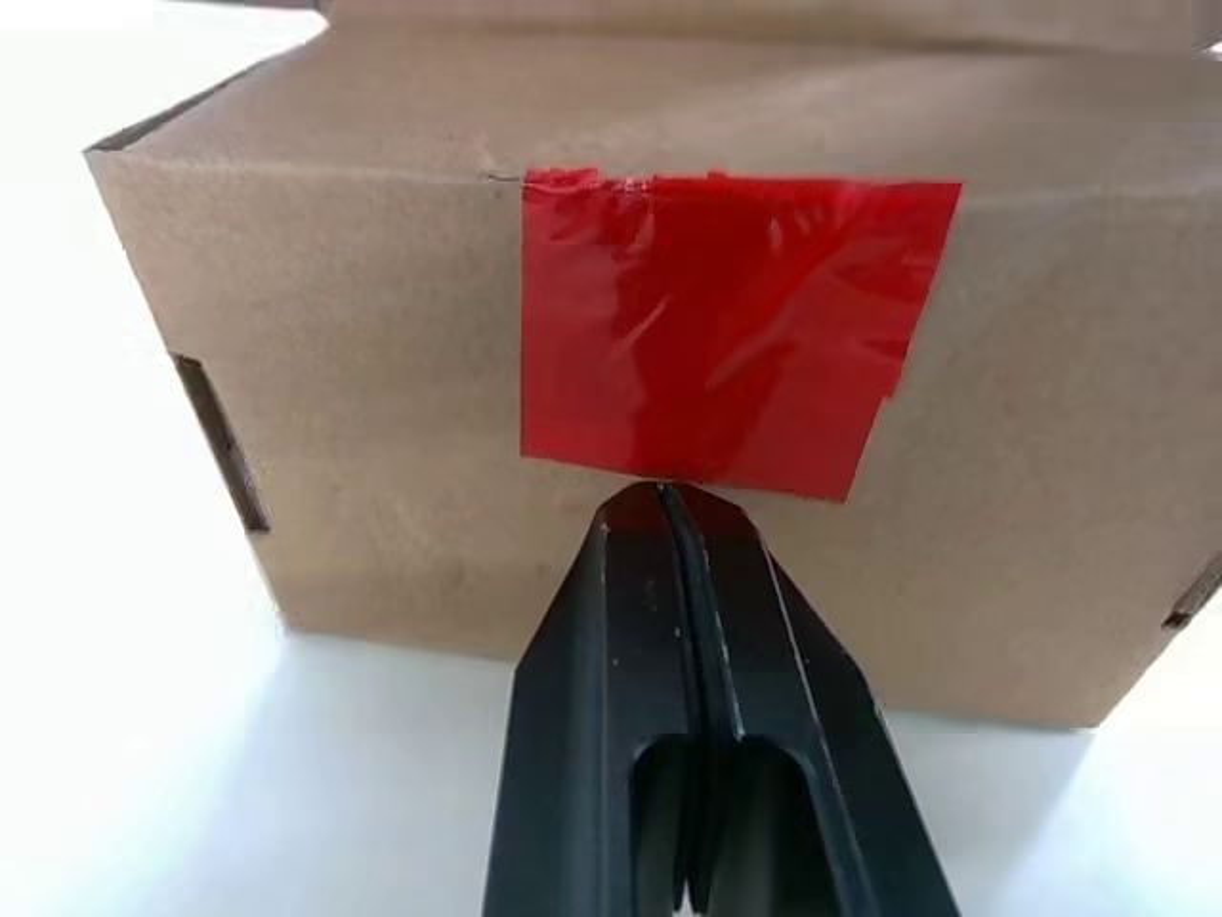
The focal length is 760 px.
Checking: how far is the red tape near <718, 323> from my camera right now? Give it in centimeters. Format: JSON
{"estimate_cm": 7.5}

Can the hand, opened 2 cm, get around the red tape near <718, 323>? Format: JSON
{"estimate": false}

